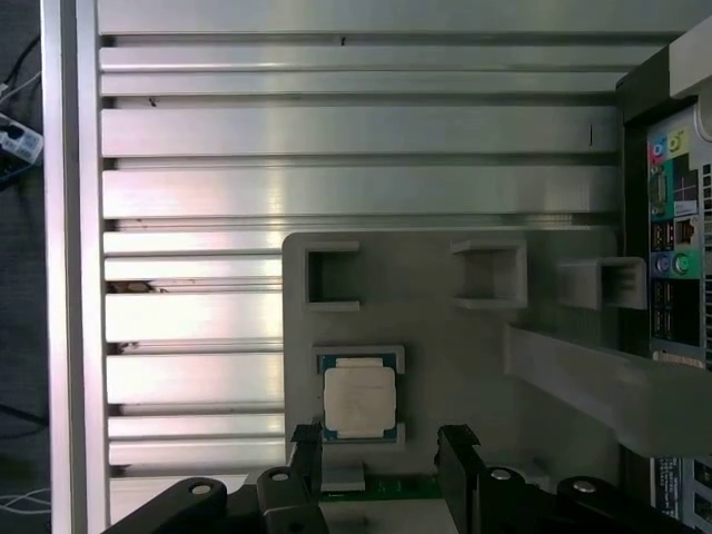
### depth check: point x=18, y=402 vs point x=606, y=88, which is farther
Point x=18, y=402

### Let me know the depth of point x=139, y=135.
About 281 millimetres

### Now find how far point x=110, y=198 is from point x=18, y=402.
About 1118 millimetres

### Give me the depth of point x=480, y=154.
About 288 millimetres

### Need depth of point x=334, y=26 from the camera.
About 284 millimetres

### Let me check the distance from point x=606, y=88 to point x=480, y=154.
About 96 millimetres

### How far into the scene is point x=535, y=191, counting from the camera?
About 288 millimetres

